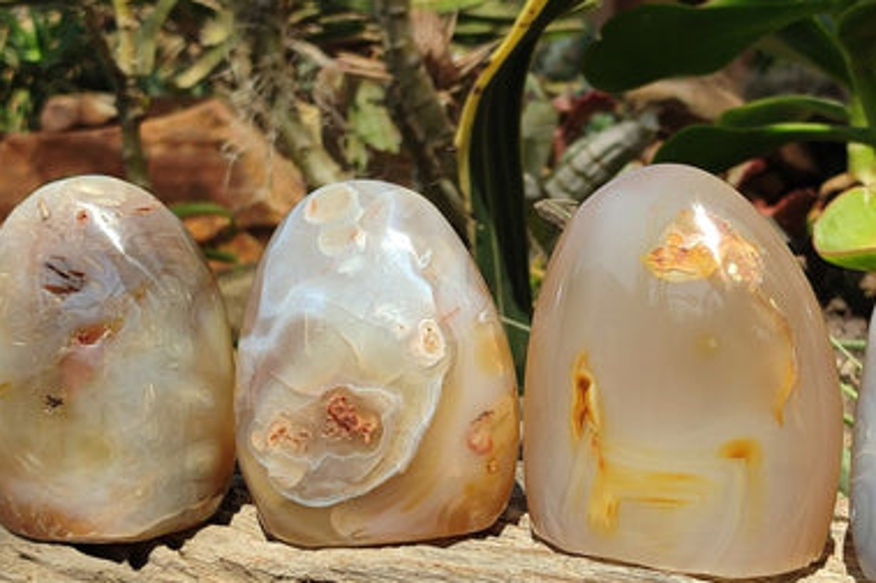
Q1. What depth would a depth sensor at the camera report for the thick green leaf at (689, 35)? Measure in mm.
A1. 437 mm

